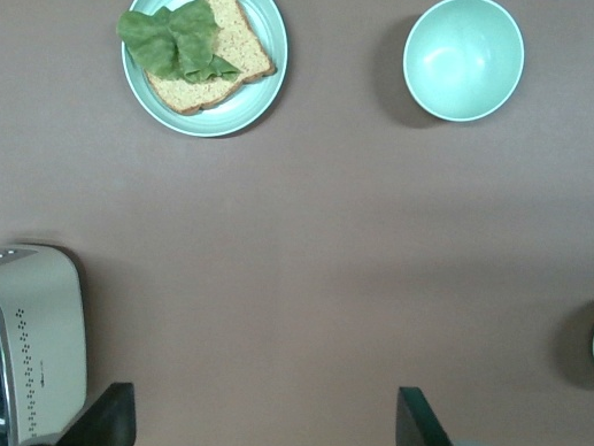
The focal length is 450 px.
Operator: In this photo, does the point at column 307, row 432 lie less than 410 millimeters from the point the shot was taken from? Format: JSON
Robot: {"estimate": false}
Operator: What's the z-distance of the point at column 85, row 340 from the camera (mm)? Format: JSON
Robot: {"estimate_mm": 593}
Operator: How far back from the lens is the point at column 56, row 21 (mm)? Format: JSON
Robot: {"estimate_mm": 560}
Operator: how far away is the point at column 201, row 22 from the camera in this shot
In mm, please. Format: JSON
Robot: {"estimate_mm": 526}
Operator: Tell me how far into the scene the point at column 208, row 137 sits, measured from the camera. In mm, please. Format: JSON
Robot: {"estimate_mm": 574}
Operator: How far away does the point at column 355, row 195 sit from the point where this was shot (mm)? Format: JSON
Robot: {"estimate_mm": 581}
